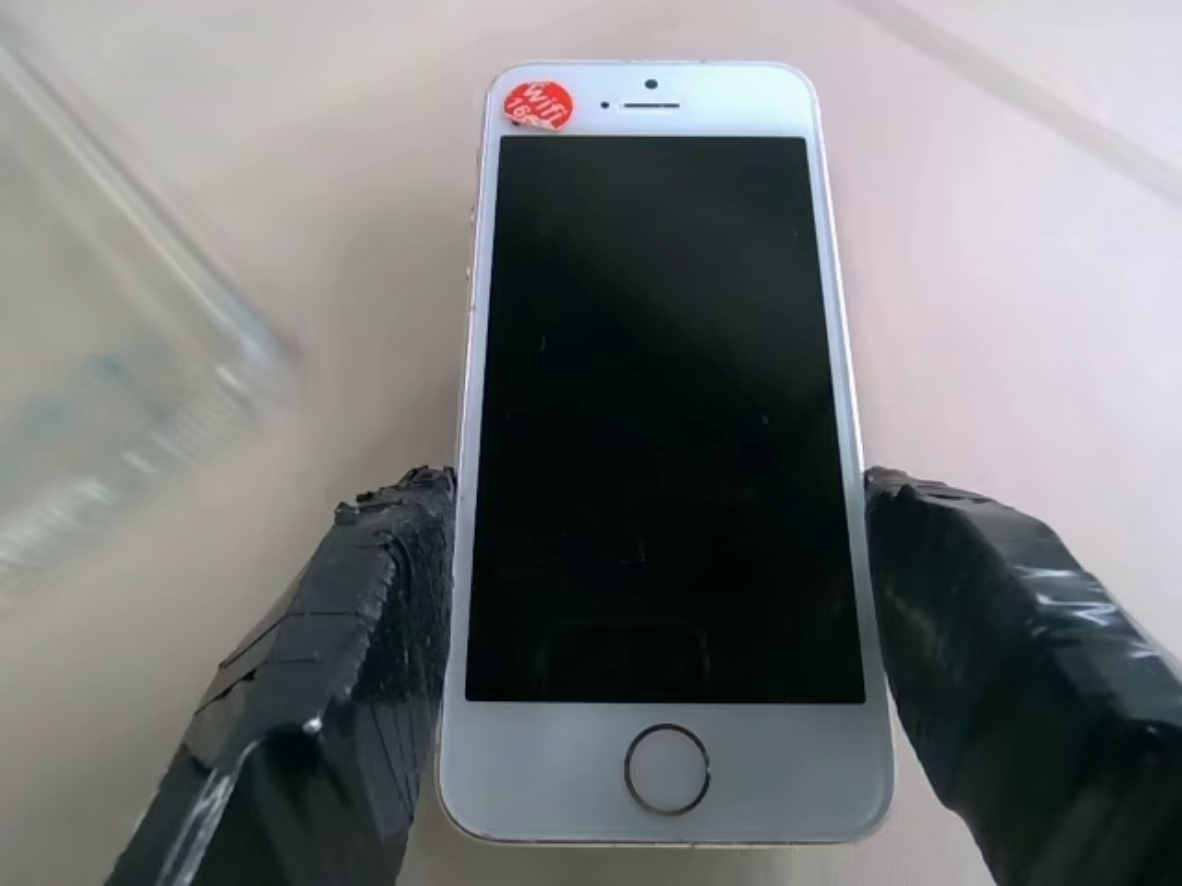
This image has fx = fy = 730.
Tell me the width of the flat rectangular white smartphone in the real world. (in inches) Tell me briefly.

Best guess: 2.1 in.

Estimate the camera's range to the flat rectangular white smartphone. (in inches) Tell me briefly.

Somewhere near 3.8 in.

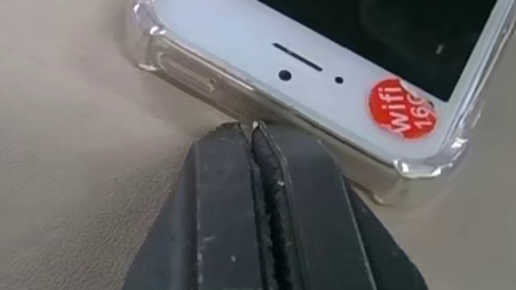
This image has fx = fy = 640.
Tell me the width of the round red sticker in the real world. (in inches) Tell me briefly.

Best guess: 0.4 in.

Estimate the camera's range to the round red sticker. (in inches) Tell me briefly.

Somewhere near 3.9 in.

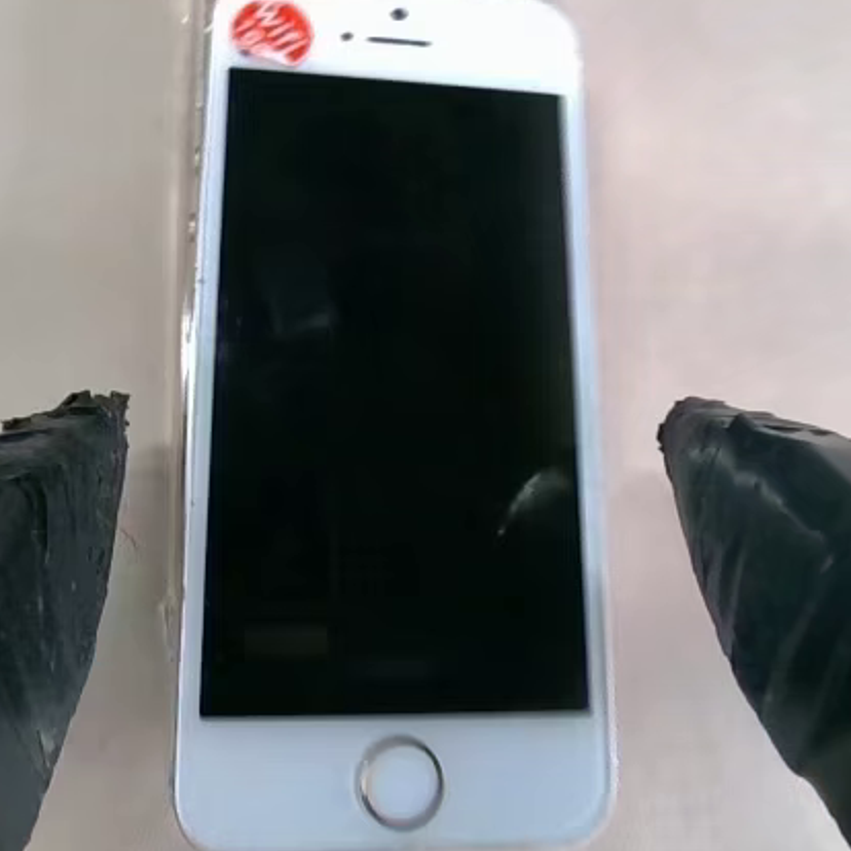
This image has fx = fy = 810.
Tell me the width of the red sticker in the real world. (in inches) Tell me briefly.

Best guess: 0.5 in.

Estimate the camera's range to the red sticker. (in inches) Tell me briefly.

Somewhere near 4.4 in.

